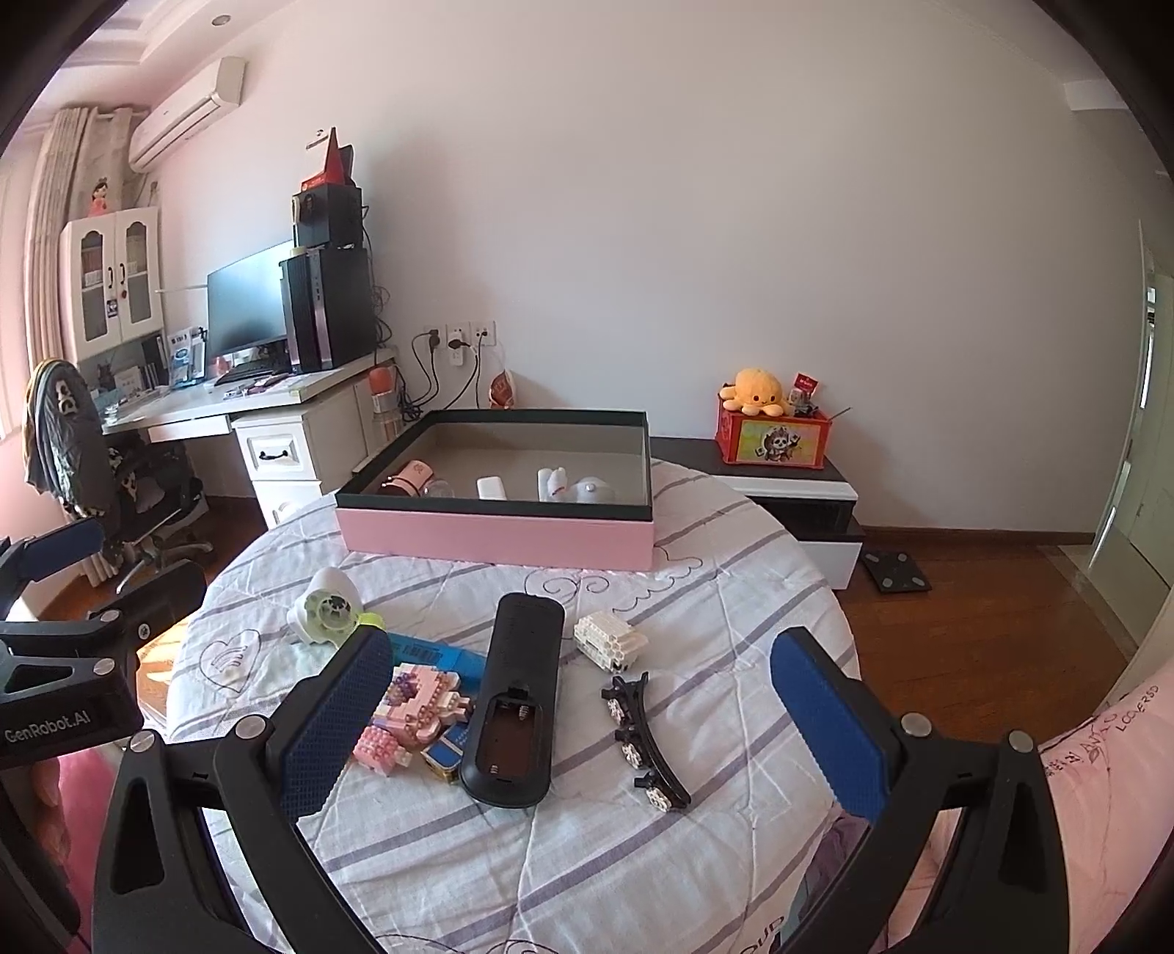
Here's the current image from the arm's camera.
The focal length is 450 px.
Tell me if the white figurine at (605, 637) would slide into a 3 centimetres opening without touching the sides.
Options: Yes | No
No
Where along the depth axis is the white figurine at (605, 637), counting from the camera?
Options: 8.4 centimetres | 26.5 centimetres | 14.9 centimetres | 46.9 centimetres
26.5 centimetres
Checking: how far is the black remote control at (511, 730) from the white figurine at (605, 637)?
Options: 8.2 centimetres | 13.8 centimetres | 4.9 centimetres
8.2 centimetres
